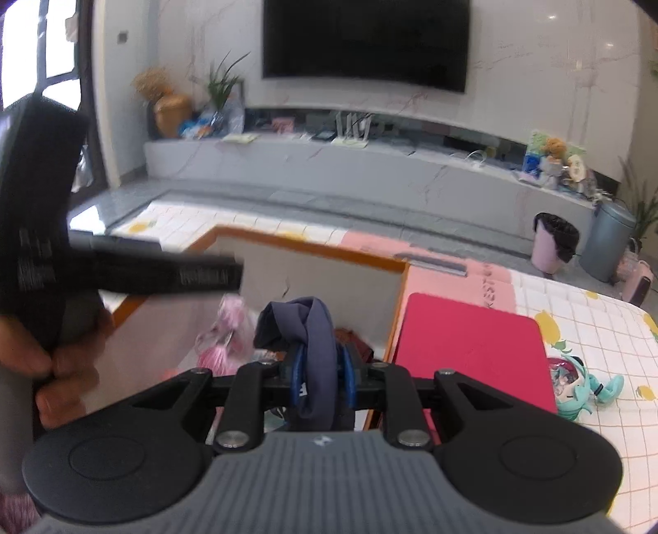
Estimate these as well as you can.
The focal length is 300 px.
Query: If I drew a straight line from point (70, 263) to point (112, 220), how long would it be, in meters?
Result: 1.929 meters
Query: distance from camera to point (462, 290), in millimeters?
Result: 412 millimeters
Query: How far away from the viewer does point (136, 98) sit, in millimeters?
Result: 1824 millimeters
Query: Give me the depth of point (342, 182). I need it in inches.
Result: 65.1 inches
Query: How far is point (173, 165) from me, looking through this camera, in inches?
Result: 77.6 inches
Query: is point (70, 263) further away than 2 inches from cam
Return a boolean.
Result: true
